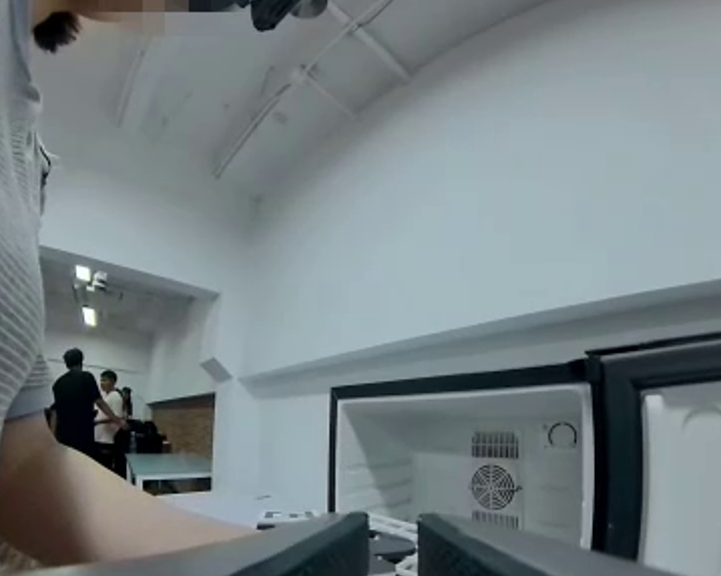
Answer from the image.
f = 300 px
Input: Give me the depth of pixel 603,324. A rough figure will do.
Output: About 0.8 meters.
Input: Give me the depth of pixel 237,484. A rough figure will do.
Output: About 1.8 meters.
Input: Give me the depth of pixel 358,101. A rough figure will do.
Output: About 2.0 meters.
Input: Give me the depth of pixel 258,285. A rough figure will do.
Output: About 2.3 meters.
